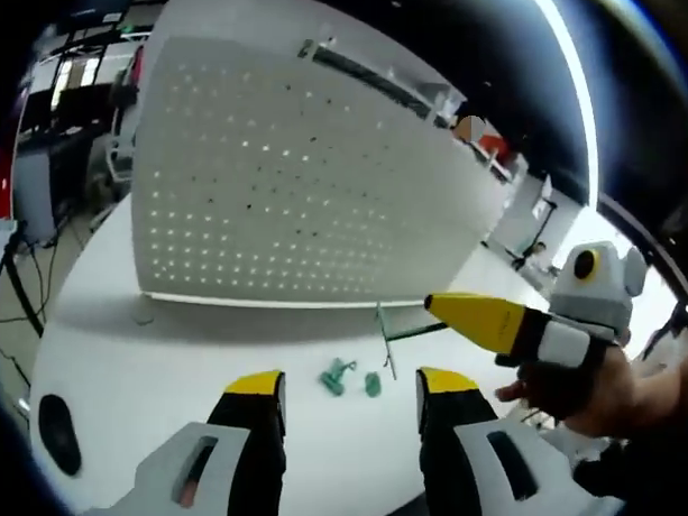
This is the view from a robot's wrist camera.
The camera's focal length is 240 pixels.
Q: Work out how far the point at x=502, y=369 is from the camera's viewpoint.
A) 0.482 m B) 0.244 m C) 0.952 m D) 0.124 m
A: A) 0.482 m
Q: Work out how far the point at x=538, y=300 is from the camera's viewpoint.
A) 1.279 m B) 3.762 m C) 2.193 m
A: A) 1.279 m
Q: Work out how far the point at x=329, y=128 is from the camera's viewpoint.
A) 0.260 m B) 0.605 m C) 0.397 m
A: A) 0.260 m
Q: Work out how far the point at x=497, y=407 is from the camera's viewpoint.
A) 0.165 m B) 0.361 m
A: B) 0.361 m
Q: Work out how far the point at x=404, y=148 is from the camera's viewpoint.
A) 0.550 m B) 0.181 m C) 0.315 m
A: C) 0.315 m
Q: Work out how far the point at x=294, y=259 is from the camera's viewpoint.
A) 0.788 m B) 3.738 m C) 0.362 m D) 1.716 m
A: C) 0.362 m
